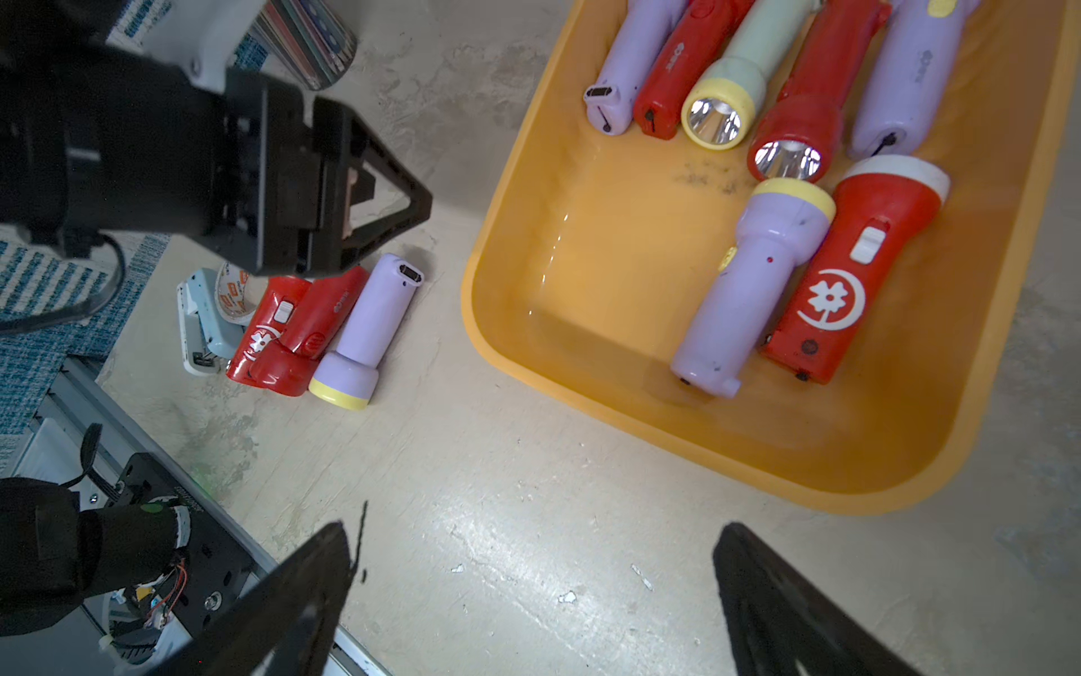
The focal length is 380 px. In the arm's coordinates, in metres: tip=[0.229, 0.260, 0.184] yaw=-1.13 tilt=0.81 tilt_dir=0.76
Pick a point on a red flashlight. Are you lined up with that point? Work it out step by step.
Red flashlight: at (891, 193)
Spot straight below the gripper: (615, 494)
Error right in the image ≈ 0.161 m
Error up in the image ≈ 0.152 m
Image right, in the arm's axes = (cos(yaw), sin(yaw)) = (cos(-1.13), sin(-1.13)) = (0.427, -0.904)
Image up, in the arm's axes = (-sin(yaw), cos(yaw)) = (0.904, 0.427)
Move = error right · image right + error up · image up = 0.161 · (0.427, -0.904) + 0.152 · (0.904, 0.427) = (0.206, -0.081) m
Goal = tip + move = (0.229, 0.260) + (0.206, -0.081) = (0.435, 0.179) m
Length of the move = √(0.206² + (-0.081)²) = 0.221 m
Lined up (within 0.02 m)? 0.221 ≥ 0.02, so no
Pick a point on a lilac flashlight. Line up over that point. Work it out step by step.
Lilac flashlight: at (782, 226)
Spot straight below the gripper: (615, 494)
Error right in the image ≈ 0.108 m
Error up in the image ≈ 0.142 m
Image right, in the arm's axes = (cos(yaw), sin(yaw)) = (cos(-1.13), sin(-1.13)) = (0.427, -0.904)
Image up, in the arm's axes = (-sin(yaw), cos(yaw)) = (0.904, 0.427)
Move = error right · image right + error up · image up = 0.108 · (0.427, -0.904) + 0.142 · (0.904, 0.427) = (0.174, -0.037) m
Goal = tip + move = (0.229, 0.260) + (0.174, -0.037) = (0.403, 0.223) m
Length of the move = √(0.174² + (-0.037)²) = 0.178 m
Already lined up (within 0.02 m)? 0.178 ≥ 0.02, so no
